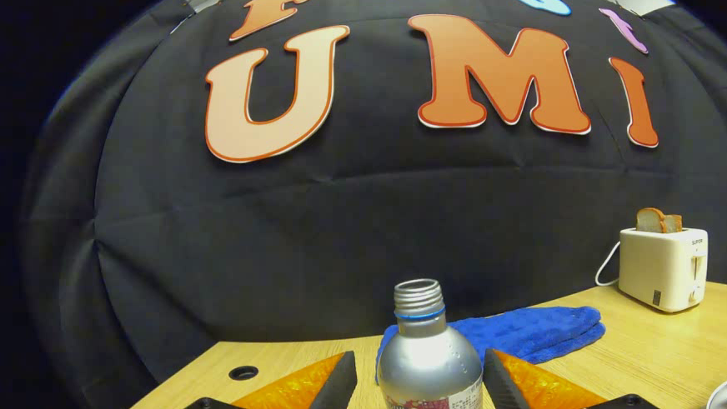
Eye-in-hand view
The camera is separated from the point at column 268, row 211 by 452 mm.
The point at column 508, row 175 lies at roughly 414 mm from the camera.
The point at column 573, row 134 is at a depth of 398 mm.
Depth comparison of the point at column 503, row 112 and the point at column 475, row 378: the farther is the point at column 503, row 112.
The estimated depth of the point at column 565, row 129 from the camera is 394 mm.
